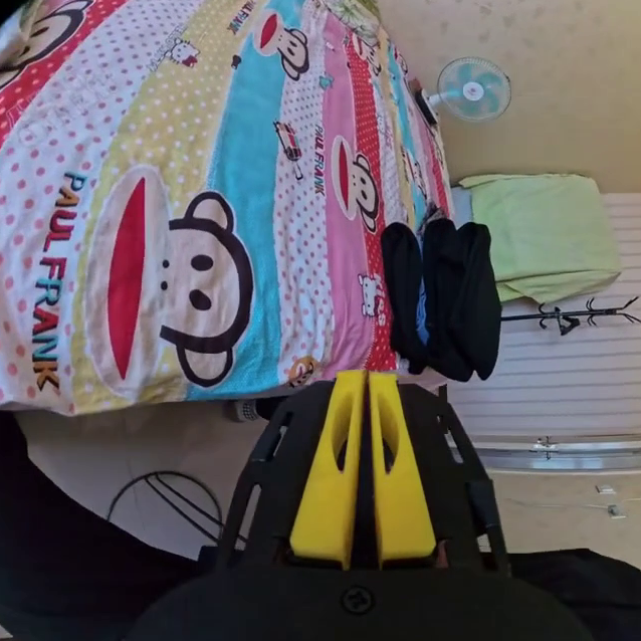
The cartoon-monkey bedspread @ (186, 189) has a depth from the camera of 29.6 centimeters.
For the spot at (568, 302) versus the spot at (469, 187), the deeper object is the spot at (469, 187).
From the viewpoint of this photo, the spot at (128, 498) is 67.7 centimeters away.
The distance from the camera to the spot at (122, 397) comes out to 23.5 centimeters.
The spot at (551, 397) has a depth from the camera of 186.9 centimeters.
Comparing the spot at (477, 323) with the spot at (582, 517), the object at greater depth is the spot at (582, 517).
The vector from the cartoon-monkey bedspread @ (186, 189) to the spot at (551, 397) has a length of 276.4 centimeters.
